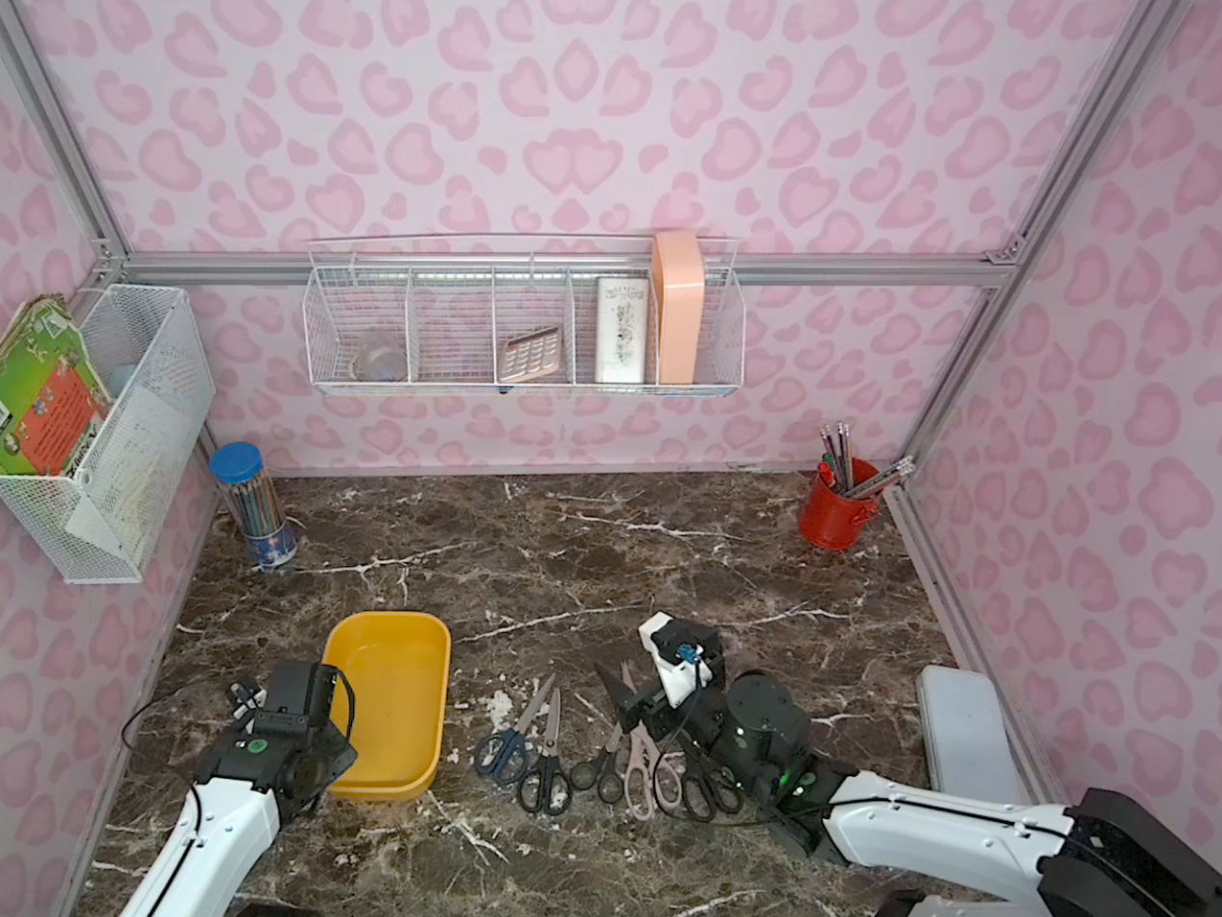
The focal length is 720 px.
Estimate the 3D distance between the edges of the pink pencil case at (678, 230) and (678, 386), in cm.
18.6
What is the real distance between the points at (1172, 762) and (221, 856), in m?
0.955
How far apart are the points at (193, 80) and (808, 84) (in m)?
0.701
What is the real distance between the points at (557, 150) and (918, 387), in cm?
68.9
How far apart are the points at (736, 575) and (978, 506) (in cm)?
38.9
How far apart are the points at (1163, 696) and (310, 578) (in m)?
1.086
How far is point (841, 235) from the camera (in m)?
0.962
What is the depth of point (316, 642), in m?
1.024
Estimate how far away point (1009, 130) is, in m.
0.863
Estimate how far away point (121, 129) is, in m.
0.853
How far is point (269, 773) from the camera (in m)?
0.569
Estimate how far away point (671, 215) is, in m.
0.946
